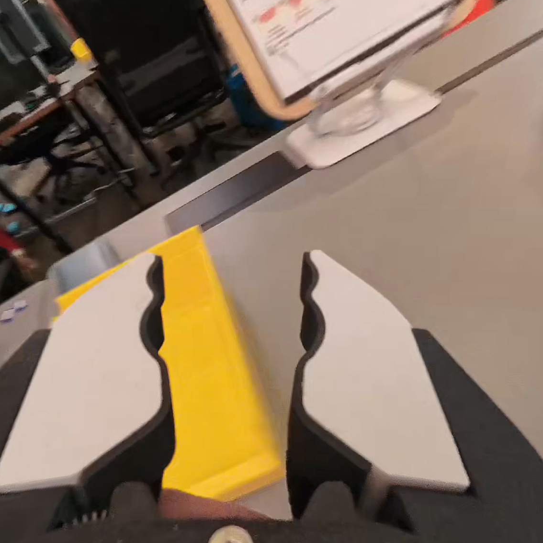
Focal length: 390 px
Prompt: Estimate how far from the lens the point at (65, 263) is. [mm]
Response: It's about 702 mm away.

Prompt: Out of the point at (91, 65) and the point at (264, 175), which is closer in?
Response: The nearer one is the point at (264, 175).

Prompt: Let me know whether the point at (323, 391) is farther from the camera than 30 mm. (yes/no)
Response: Yes

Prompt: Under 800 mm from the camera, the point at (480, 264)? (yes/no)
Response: Yes

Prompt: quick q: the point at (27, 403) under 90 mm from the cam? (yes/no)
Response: Yes

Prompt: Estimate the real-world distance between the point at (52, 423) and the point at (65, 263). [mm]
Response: Roughly 732 mm in a straight line.

